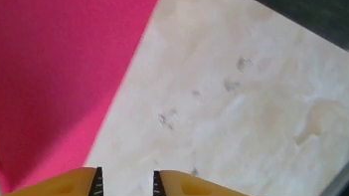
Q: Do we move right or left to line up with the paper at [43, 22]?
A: Left
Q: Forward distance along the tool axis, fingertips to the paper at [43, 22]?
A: About 2.6 cm
